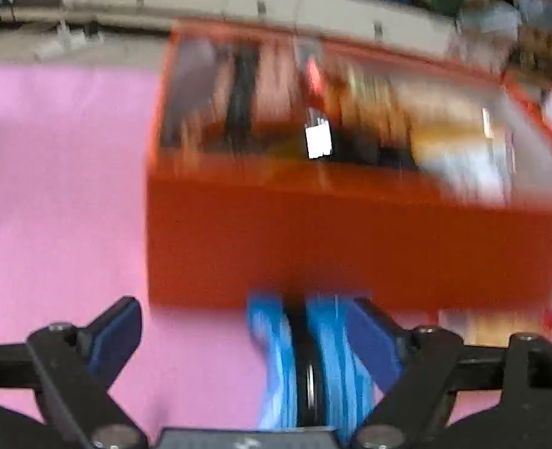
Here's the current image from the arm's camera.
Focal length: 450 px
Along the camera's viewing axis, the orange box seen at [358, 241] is 0.21 meters out.
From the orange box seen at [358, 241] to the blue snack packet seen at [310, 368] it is 0.06 meters.
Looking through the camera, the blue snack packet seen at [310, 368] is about 0.21 meters away.
